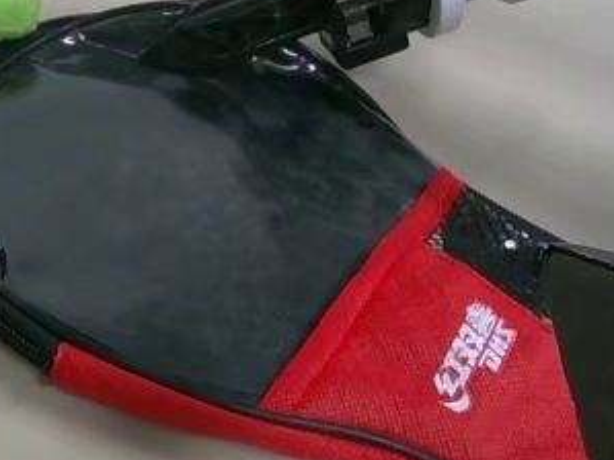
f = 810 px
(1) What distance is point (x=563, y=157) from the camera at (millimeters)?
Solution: I'd estimate 358 millimeters.
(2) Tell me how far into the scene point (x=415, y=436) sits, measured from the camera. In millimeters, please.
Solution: Maybe 220 millimeters.
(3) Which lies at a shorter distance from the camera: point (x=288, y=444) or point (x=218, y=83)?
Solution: Should be point (x=288, y=444).
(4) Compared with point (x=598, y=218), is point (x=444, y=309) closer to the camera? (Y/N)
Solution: Y
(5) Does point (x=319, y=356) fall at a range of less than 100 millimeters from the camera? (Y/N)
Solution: N
